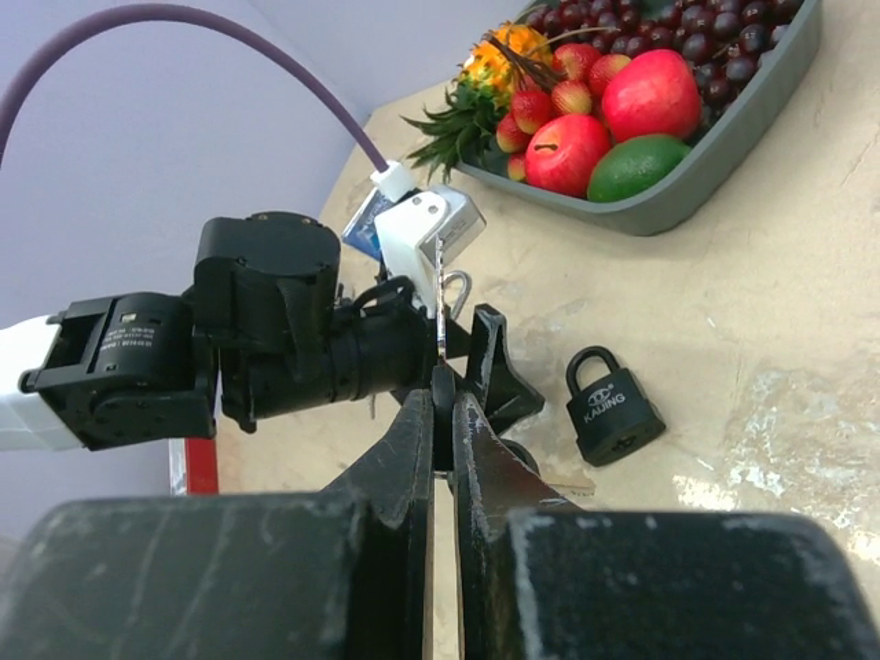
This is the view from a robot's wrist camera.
Tell me how far into the scene the padlock sits, measured from the camera. Reply in plain English.
Estimated at 355 millimetres.
Does a 20 millimetres opening suffice to grasp the padlock across its width? Yes or no?
No
